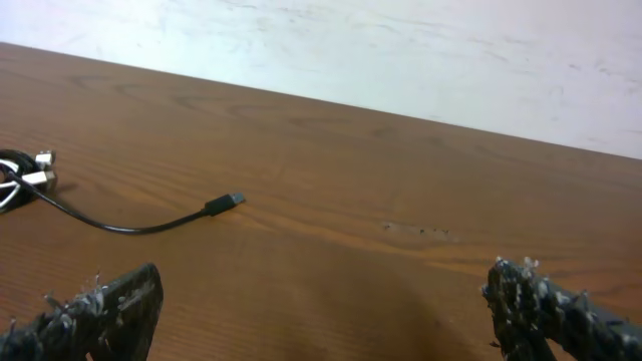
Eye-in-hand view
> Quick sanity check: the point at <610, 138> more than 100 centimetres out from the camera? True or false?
false
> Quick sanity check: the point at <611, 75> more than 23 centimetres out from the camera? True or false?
true
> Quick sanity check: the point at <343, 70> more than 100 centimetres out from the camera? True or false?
false
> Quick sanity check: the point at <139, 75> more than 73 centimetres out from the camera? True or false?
false
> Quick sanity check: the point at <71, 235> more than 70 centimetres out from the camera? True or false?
false
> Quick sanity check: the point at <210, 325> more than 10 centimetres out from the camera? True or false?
true
